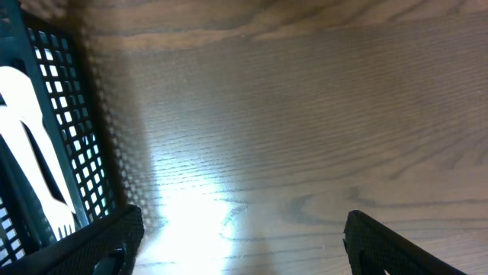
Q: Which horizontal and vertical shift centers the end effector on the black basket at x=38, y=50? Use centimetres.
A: left by 14.5 cm, then up by 5.5 cm
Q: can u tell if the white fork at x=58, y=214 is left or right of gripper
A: left
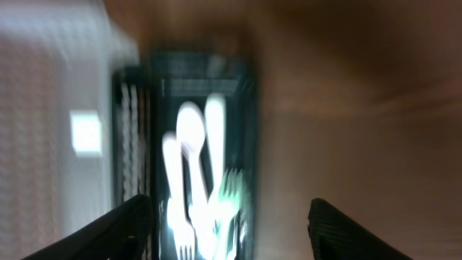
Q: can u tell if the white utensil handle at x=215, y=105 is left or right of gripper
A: left
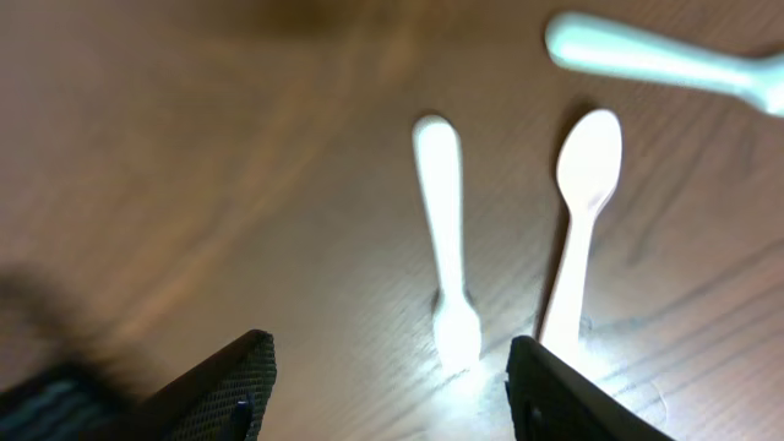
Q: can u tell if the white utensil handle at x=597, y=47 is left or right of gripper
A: right
